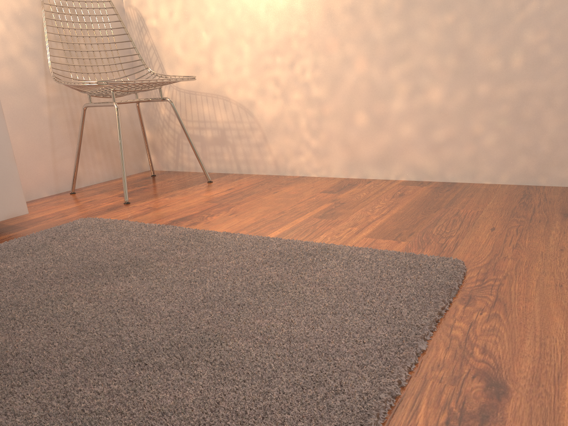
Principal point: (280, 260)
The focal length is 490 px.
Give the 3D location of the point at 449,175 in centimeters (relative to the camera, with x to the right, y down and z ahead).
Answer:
(67, -34, 194)

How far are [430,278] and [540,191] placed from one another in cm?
98

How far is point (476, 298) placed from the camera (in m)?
0.96

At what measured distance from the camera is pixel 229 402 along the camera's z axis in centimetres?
66

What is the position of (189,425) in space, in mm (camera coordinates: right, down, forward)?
(-115, 210, 623)

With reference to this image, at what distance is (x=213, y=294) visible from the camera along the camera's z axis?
100 cm

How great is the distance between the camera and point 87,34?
2.32m

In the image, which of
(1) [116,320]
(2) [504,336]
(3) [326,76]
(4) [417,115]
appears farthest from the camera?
(3) [326,76]

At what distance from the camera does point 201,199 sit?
6.40 feet

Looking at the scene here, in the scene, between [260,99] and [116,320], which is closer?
[116,320]

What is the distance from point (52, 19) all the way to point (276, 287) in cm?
178

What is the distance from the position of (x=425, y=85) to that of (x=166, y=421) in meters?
1.68

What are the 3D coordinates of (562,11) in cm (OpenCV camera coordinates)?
(92, -81, 159)

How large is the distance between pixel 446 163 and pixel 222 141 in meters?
1.10

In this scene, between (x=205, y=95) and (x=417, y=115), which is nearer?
(x=417, y=115)

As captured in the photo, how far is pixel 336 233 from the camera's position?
4.65 ft

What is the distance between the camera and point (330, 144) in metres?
2.16

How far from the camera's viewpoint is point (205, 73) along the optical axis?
2.36 metres

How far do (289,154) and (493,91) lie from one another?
35.3 inches

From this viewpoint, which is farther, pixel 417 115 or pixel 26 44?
pixel 26 44

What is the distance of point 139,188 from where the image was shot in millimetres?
2260

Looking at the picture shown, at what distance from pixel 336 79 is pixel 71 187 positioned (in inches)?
50.2

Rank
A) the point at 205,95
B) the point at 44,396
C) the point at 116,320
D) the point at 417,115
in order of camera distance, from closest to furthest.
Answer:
1. the point at 44,396
2. the point at 116,320
3. the point at 417,115
4. the point at 205,95
